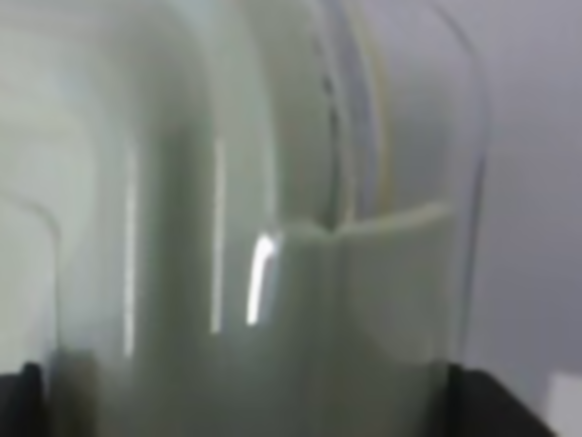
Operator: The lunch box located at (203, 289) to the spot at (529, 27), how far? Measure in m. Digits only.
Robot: 0.068
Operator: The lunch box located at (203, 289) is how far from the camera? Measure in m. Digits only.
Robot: 0.094
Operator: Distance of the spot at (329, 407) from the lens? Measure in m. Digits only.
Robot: 0.095
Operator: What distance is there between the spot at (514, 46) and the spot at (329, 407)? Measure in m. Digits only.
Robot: 0.067
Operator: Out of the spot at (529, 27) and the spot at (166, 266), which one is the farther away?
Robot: spot at (529, 27)
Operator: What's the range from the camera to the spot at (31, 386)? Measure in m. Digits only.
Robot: 0.108
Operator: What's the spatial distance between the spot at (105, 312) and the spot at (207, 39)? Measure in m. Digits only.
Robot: 0.031
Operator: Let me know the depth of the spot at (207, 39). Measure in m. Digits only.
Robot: 0.091
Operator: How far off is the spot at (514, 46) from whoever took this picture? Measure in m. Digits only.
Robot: 0.137
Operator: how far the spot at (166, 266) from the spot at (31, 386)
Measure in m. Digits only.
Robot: 0.027
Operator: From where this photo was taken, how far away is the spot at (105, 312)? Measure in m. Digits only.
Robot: 0.100
